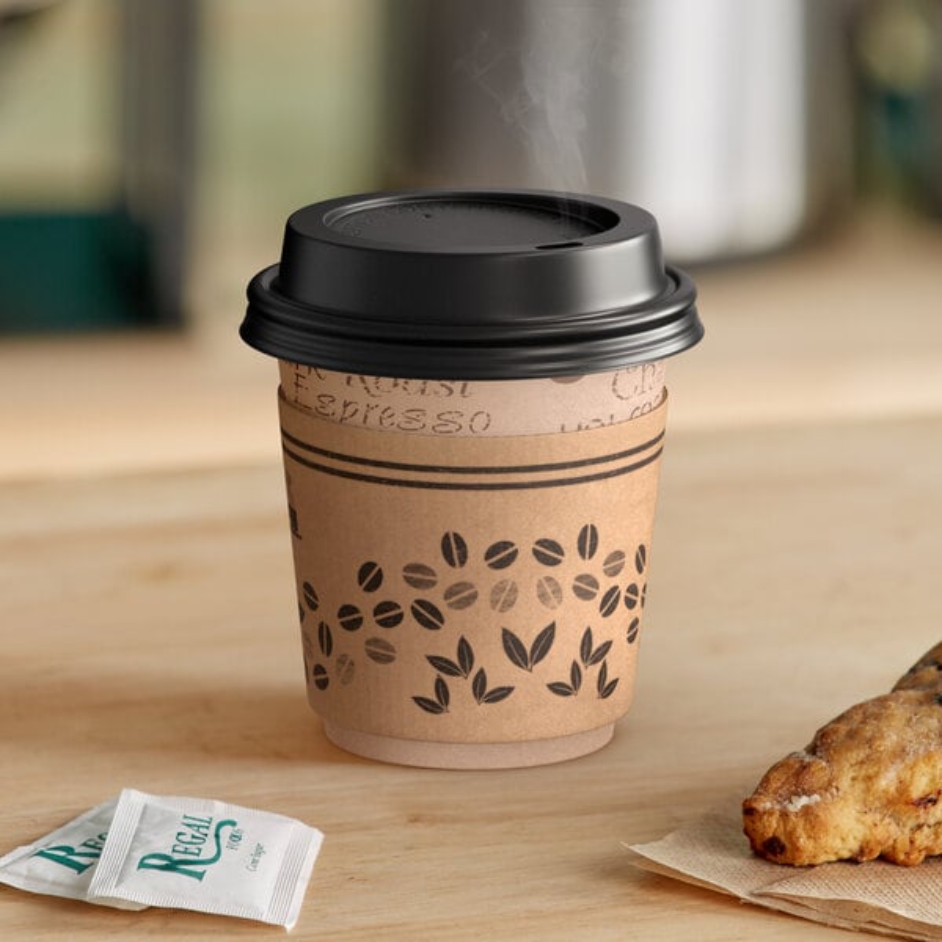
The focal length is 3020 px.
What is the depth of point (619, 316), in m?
0.594
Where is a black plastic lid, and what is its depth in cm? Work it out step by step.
Pixel: (470, 288)
Edge pixels: (250, 288), (693, 288)
Size in pixels = 693 - 250 = 443 px
Real size ~ 8.7 cm
Depth = focal length * real size / size in pixels = 3020 * 8.7 / 443 = 59.3 cm
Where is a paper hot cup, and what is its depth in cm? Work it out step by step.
Pixel: (470, 471)
Edge pixels: (465, 193), (479, 763)
Size in pixels = sqrt((479 - 465)**2 + (763 - 193)**2) = 570 px
Real size ~ 11.5 cm
Depth = focal length * real size / size in pixels = 3020 * 11.5 / 570 = 60.9 cm
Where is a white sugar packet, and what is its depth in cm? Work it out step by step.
Pixel: (206, 858)
Edge pixels: (105, 847), (311, 868)
Size in pixels = sqrt((311 - 105)**2 + (868 - 847)**2) = 207 px
Real size ~ 4.0 cm
Depth = focal length * real size / size in pixels = 3020 * 4.0 / 207 = 58.4 cm
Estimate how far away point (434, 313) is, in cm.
58.8
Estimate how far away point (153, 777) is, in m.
0.626
